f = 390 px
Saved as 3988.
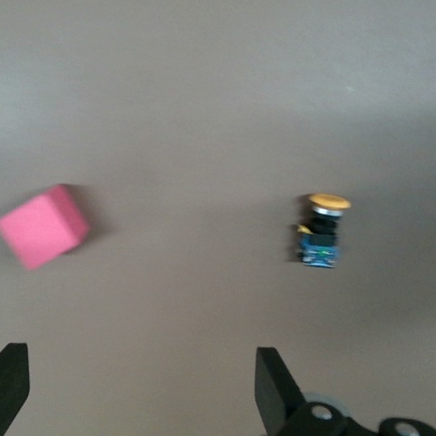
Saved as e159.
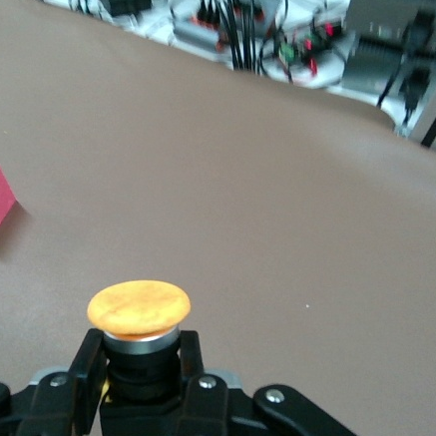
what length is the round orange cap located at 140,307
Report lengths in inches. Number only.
1.4
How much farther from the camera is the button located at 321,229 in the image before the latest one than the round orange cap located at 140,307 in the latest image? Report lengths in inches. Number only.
11.1
